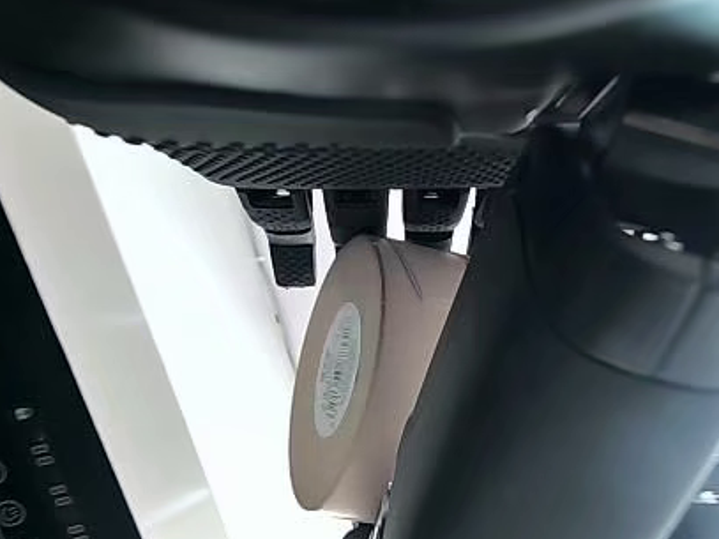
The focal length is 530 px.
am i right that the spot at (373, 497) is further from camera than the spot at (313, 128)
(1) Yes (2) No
1
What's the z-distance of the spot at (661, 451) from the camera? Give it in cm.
6 centimeters.
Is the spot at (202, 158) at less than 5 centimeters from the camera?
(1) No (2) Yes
1
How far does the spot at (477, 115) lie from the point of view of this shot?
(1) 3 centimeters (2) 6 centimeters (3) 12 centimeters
2
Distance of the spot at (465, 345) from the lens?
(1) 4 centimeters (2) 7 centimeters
2
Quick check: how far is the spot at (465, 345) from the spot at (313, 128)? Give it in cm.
3 centimeters.
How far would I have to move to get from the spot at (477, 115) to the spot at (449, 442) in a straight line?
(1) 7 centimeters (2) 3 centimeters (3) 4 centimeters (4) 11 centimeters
3
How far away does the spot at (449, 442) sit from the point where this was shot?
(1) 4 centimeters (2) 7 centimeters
2
